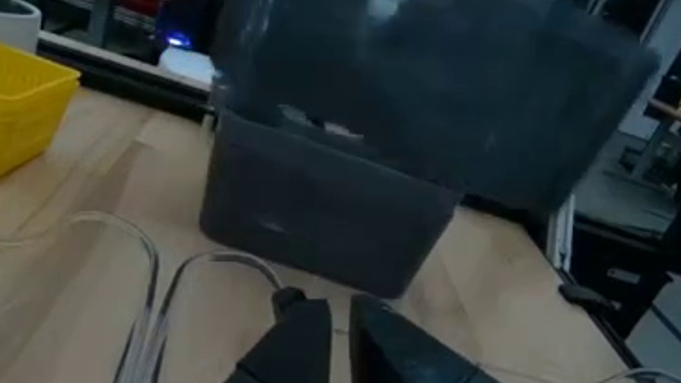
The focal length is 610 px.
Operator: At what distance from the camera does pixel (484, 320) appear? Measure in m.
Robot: Approximately 0.527 m.
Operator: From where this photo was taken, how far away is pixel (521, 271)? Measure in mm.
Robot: It's about 663 mm away.
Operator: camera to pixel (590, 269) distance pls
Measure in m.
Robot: 0.818 m, roughly.
